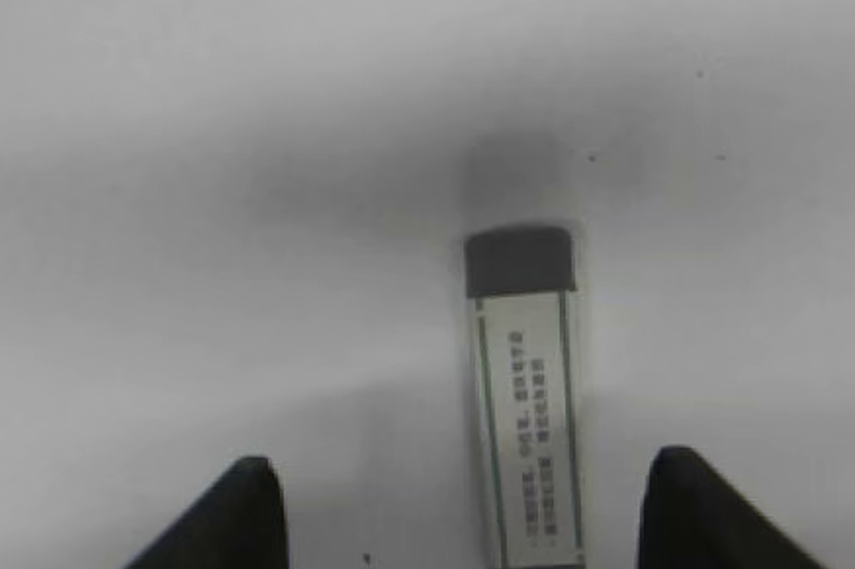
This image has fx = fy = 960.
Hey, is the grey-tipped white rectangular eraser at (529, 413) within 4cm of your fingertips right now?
Yes
